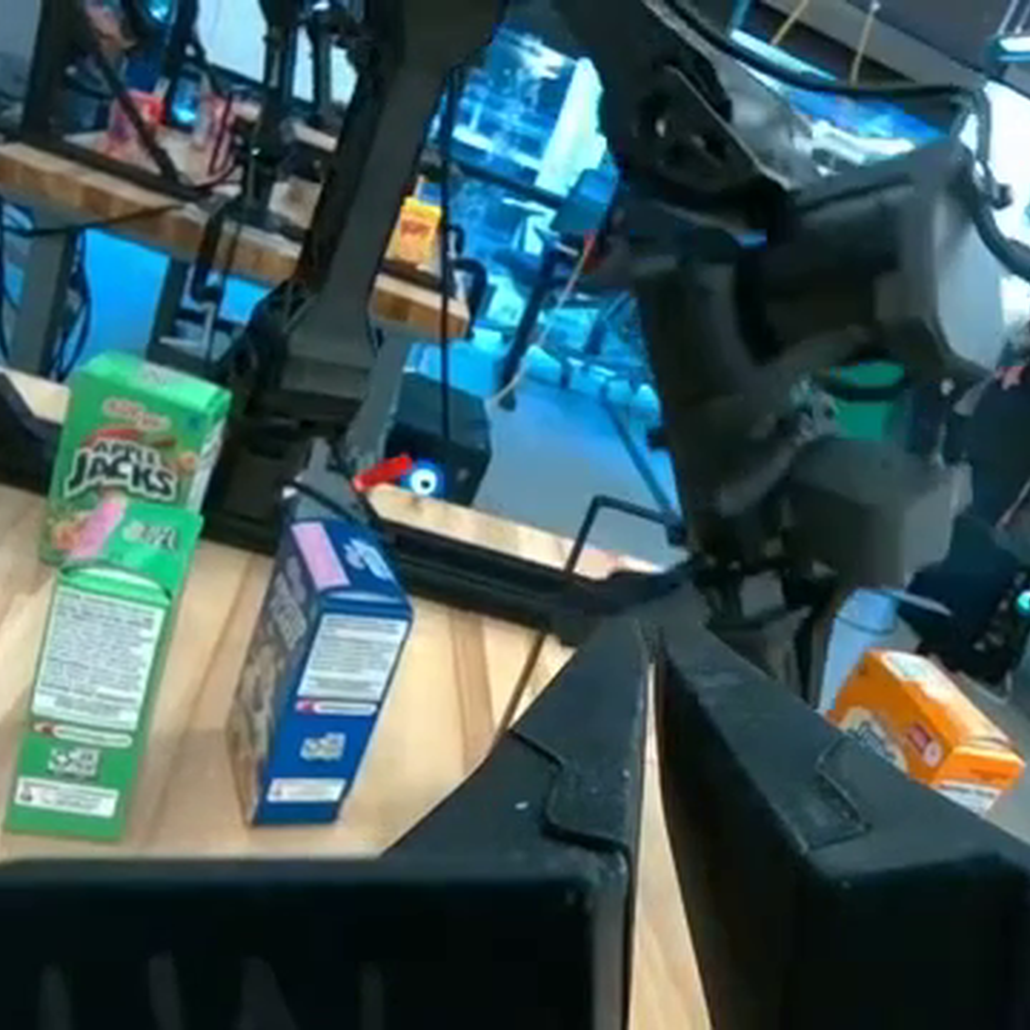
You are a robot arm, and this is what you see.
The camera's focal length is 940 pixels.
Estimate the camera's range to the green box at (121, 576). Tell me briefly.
The depth of the green box at (121, 576) is 335 mm.
